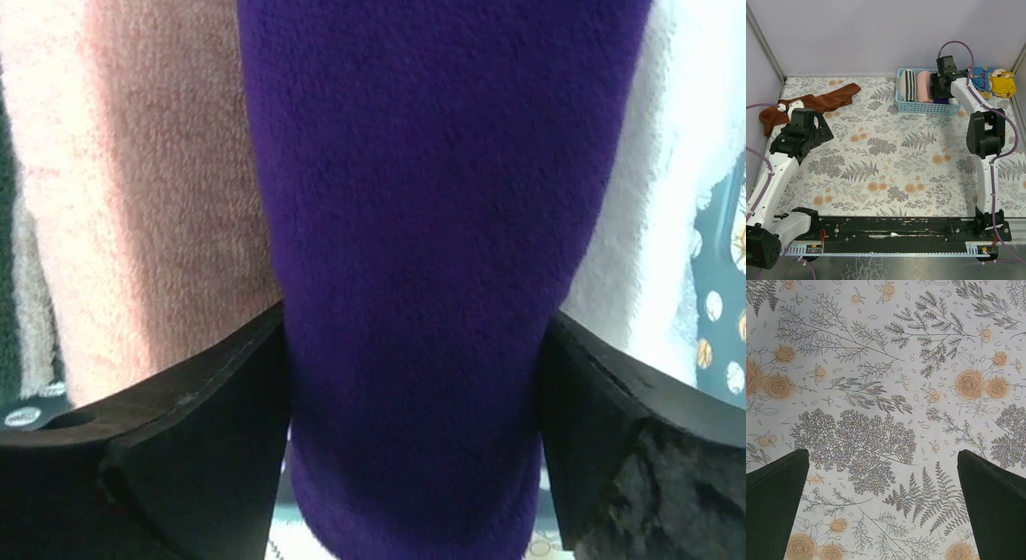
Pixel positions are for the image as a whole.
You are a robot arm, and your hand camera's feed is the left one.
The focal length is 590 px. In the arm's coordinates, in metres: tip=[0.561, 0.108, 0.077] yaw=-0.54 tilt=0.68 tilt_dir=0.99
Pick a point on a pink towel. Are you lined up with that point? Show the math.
Pink towel: pixel (148, 154)
Spot straight below the gripper: (413, 310)
Gap right in the picture: about -0.055 m
Gap up in the picture: about 0.041 m
Picture right, in the arm's axes = (cos(yaw), sin(yaw)) = (cos(-0.54), sin(-0.54)) = (0.858, -0.514)
Picture up, in the arm's axes = (-sin(yaw), cos(yaw)) = (0.514, 0.858)
Move = gap right * picture right + gap up * picture up = -0.055 * (0.858, -0.514) + 0.041 * (0.514, 0.858) = (-0.026, 0.063) m
Goal = tip + move = (0.561, 0.108) + (-0.026, 0.063) = (0.535, 0.171) m
Distance to move = sqrt((-0.026)^2 + 0.063^2) = 0.068 m
Lined up (within 0.02 m)? 0.068 >= 0.02, so no
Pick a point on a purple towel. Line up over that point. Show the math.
Purple towel: pixel (446, 113)
Spot straight below the gripper: (413, 310)
Gap right in the picture: about 0.005 m
Gap up in the picture: about 0.048 m
Picture right, in the arm's axes = (cos(yaw), sin(yaw)) = (cos(-0.54), sin(-0.54)) = (0.858, -0.514)
Picture up, in the arm's axes = (-sin(yaw), cos(yaw)) = (0.514, 0.858)
Move = gap right * picture right + gap up * picture up = 0.005 * (0.858, -0.514) + 0.048 * (0.514, 0.858) = (0.029, 0.039) m
Goal = tip + move = (0.561, 0.108) + (0.029, 0.039) = (0.590, 0.147) m
Distance to move = sqrt(0.029^2 + 0.039^2) = 0.049 m
Lined up already (within 0.02 m)? 0.049 >= 0.02, so no
